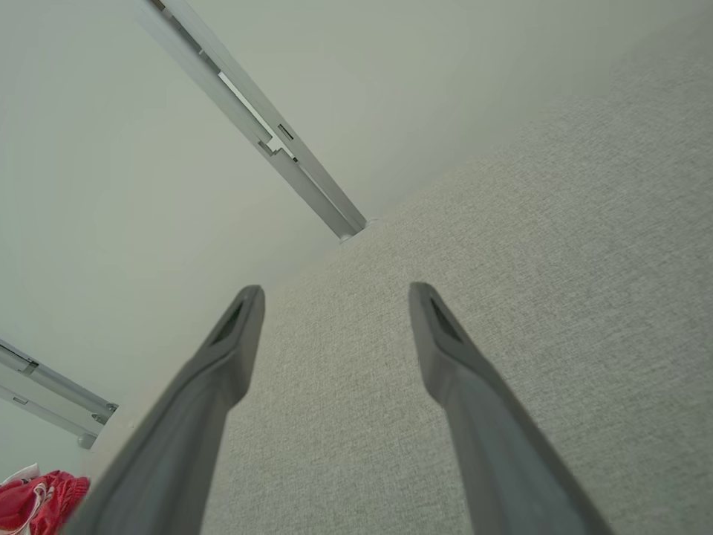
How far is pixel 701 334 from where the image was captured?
0.571ft

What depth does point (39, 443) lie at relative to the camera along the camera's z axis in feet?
3.055

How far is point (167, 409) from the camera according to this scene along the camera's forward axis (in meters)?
0.066

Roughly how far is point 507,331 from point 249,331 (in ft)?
0.617

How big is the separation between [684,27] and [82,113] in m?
0.878

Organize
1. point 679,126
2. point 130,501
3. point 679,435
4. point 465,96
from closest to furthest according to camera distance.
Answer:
1. point 130,501
2. point 679,435
3. point 679,126
4. point 465,96

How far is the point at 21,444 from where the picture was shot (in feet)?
2.934

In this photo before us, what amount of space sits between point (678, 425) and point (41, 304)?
121.2cm

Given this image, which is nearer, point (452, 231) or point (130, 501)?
point (130, 501)

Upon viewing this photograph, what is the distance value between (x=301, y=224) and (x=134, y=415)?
1.551ft

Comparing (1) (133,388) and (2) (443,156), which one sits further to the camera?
(1) (133,388)

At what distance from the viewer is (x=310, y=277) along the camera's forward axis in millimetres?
469

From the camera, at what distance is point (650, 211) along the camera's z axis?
232mm

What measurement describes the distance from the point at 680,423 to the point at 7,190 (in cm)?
107.2

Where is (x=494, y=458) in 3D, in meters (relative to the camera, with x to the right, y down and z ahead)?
(0.024, 0.033, 0.066)

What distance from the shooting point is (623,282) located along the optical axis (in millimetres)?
212

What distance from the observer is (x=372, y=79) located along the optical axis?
2.071ft

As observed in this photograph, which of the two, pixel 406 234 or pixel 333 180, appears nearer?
pixel 406 234

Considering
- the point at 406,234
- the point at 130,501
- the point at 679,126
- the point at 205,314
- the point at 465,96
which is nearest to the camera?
the point at 130,501

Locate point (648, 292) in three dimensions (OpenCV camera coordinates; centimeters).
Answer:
(15.2, 1.3, 20.1)

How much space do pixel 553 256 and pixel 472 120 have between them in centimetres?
50.5

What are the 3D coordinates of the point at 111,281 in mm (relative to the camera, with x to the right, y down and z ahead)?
(-613, 37, 858)

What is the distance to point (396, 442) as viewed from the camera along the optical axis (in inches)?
8.99
